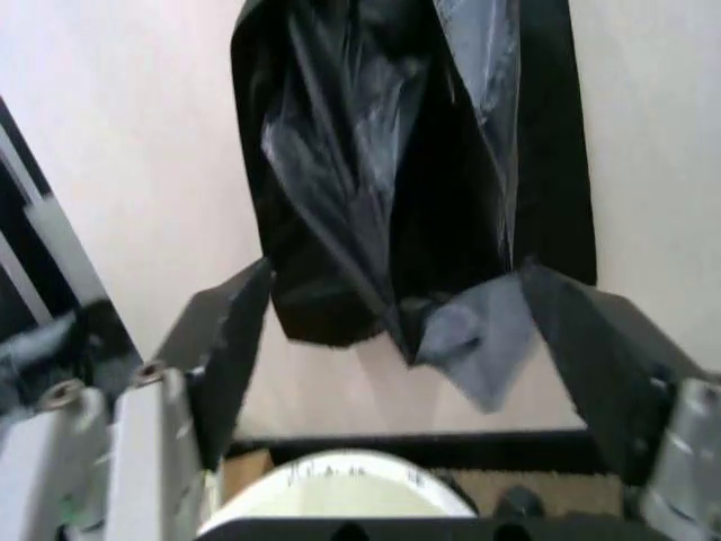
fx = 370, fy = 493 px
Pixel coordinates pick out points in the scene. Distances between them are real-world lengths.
Now find how far the spot at pixel (606, 201) is from the spot at pixel (660, 81).
3.4in

Could you figure out which of the spot at pixel (660, 81) and the spot at pixel (606, 201) is farther away?
the spot at pixel (606, 201)

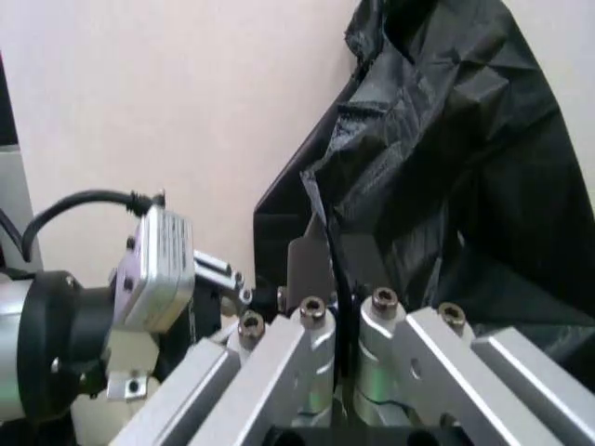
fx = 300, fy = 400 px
Now find how far the spot at pixel (108, 55) is from the spot at pixel (99, 85).
1.5in

Could you figure out which of the spot at pixel (125, 139) and the spot at pixel (51, 249) is farther away?
the spot at pixel (51, 249)

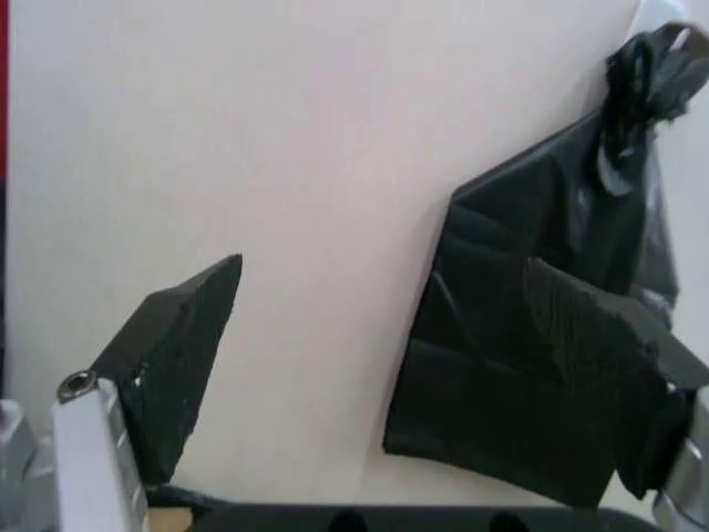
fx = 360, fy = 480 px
Now find how far the spot at pixel (18, 275) is from the spot at pixel (367, 418).
16.5in

Could you figure out which of the spot at pixel (658, 285) and the spot at pixel (352, 71) is farther away?
the spot at pixel (658, 285)

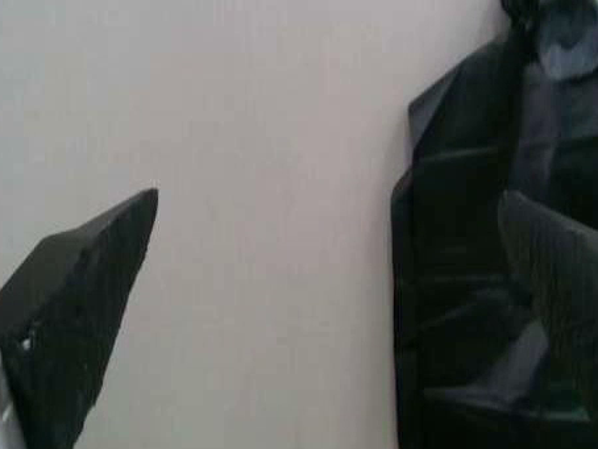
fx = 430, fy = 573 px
Now find how far the spot at pixel (144, 62) is from the spot at pixel (547, 42).
15.1in

